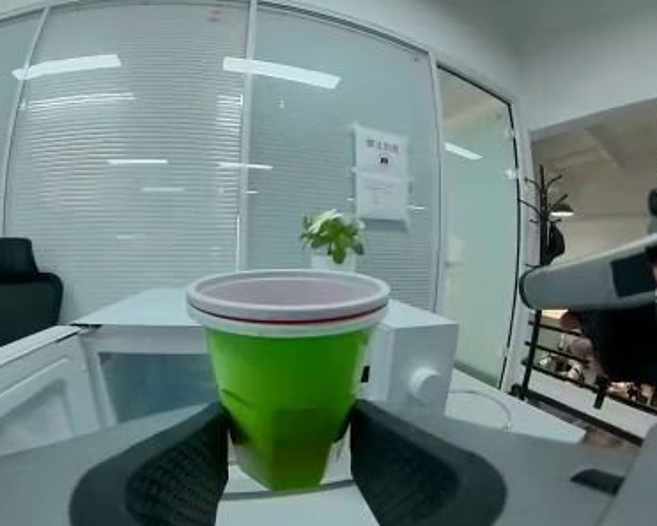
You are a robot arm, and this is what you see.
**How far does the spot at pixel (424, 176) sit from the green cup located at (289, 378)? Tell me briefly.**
About 1.64 metres apart.

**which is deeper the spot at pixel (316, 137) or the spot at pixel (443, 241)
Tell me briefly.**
The spot at pixel (443, 241) is deeper.

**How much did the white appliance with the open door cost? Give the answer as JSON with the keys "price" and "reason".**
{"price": null, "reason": "The photo can't show what the appliance cost, so I can't tell."}

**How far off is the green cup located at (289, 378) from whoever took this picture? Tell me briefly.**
About 0.07 metres from the camera.

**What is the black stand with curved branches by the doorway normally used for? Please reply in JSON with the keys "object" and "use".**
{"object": "coat stand", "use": "hanging coats, hats and bags"}

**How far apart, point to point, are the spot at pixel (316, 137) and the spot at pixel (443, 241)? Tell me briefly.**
approx 0.94 metres

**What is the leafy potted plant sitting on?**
The potted plant is on top of the white microwave-like appliance.

